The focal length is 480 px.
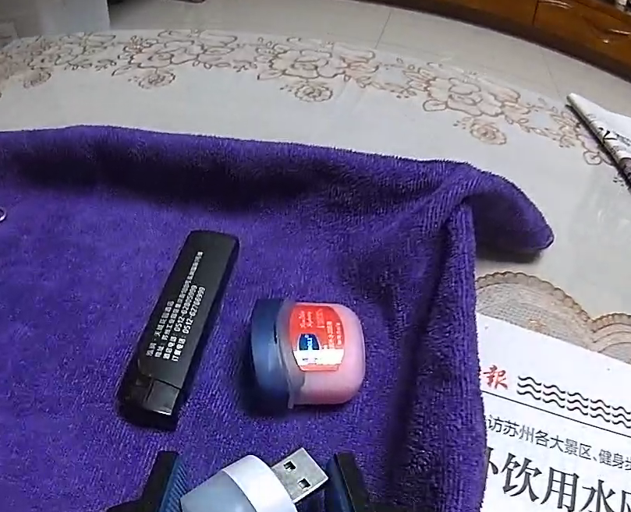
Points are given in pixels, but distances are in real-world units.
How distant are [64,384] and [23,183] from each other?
4.76 inches

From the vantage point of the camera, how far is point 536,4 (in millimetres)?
1489

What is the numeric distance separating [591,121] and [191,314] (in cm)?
31.7

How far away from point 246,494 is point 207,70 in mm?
296

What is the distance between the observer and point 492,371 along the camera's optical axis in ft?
0.547

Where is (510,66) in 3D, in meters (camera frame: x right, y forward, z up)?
(0.647, 1.414, 0.644)

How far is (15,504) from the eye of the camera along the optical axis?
0.114 m

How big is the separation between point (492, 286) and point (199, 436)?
0.133m

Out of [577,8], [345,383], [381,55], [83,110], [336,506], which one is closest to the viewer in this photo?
[336,506]

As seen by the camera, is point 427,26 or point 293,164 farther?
point 427,26

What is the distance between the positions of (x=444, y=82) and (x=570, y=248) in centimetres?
16.4

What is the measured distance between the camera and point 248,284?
0.178 meters

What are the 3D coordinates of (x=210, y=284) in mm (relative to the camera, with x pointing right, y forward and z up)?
(-37, 166, -10)

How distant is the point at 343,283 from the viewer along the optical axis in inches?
7.05

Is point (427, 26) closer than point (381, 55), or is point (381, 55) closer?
point (381, 55)

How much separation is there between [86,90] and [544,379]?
0.330 metres

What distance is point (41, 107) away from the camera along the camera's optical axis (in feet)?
0.954

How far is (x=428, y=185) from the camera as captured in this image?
175 mm

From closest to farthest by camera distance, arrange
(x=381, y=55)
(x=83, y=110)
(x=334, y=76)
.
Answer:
(x=83, y=110) < (x=334, y=76) < (x=381, y=55)

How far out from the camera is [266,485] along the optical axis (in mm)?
97

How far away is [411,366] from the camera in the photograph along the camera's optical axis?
0.147m

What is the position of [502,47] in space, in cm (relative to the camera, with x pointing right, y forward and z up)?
(67.7, 152.4, 76.6)
